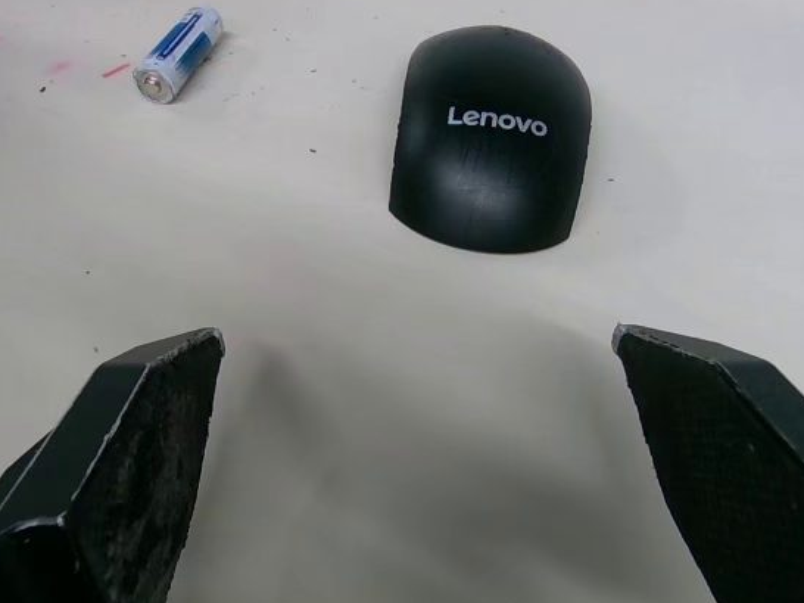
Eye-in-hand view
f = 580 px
For the glossy black mouse cover, the width is 2.0 in.
The distance between the lens and the glossy black mouse cover is 5.6 in.
